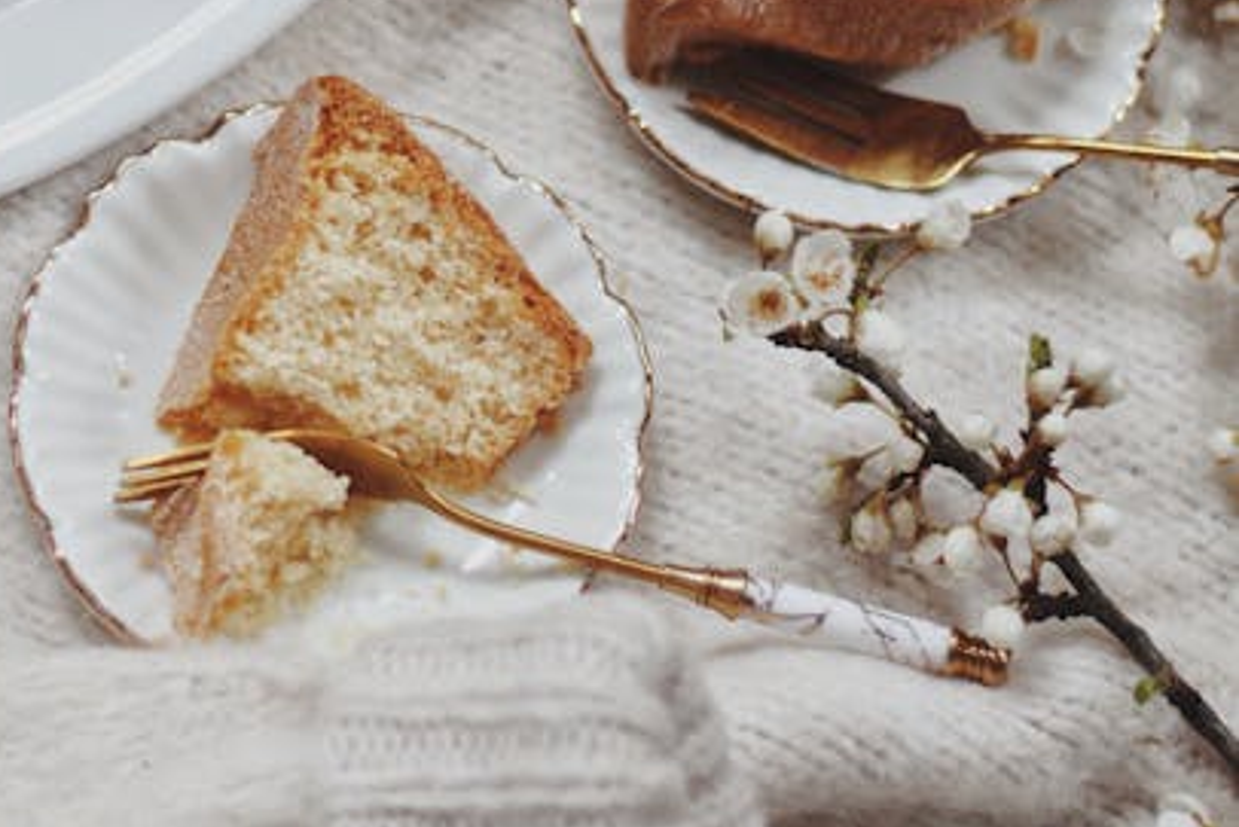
1. Roughly how far is the white ceramic plate at (144, 325) from the gold fork at (672, 578) in the actual scene in mm?
102
2. Estimate depth: the white ceramic plate at (144, 325). Answer in mm.
725
3. Work out how far pixel (624, 270) is from the camera's viewpoint. Answer in mm.
741
4. Estimate depth: the gold fork at (672, 578). Answer in mm.
699
5. How far is pixel (65, 462) from me, looking through this camera in mm?
708
6. depth of pixel (1197, 505)
Answer in mm.
731
7. Depth reading at pixel (489, 187) in mm?
727
